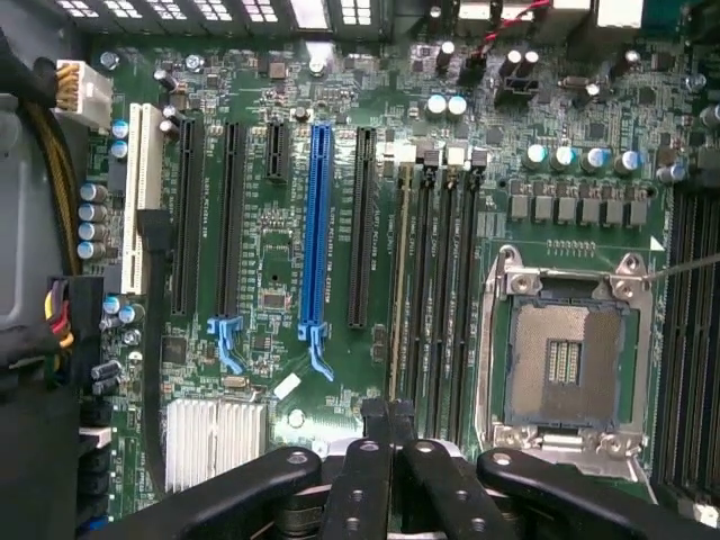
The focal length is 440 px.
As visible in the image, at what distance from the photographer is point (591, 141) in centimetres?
20.0

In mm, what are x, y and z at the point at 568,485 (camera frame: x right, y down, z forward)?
(43, 43, 90)

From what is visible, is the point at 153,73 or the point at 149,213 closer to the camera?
the point at 149,213

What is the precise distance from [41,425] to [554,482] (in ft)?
0.598

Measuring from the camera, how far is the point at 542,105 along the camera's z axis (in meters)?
0.201

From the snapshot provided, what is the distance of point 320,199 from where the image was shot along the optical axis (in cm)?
19.9

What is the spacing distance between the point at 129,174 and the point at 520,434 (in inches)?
8.31

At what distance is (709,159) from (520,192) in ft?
0.268

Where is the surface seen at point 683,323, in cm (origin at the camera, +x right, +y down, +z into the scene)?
(14.5, 2.1, 19.6)

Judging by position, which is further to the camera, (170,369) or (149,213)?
(170,369)

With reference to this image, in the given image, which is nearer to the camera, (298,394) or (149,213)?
(149,213)

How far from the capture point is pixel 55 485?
0.178 meters

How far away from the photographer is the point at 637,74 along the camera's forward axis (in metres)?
0.198

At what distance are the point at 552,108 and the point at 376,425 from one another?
0.163 metres

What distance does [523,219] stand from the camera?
202 millimetres

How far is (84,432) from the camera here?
0.686 ft

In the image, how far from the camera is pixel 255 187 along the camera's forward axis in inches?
8.20

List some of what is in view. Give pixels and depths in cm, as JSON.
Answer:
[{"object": "ram", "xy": [399, 282], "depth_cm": 20.4}, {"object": "CPU socket", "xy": [563, 361], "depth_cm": 20.1}, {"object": "motherboard", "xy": [271, 258], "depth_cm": 20.9}]
